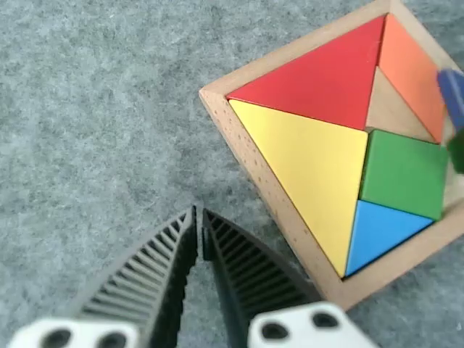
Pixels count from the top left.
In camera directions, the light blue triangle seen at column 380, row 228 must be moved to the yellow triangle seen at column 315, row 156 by 27 mm to the left, 32 mm up and 9 mm forward.
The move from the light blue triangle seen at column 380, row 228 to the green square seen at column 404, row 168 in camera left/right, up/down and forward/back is 14 mm to the right, 26 mm up and 6 mm forward.
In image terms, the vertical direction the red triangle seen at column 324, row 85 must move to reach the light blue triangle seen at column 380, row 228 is down.
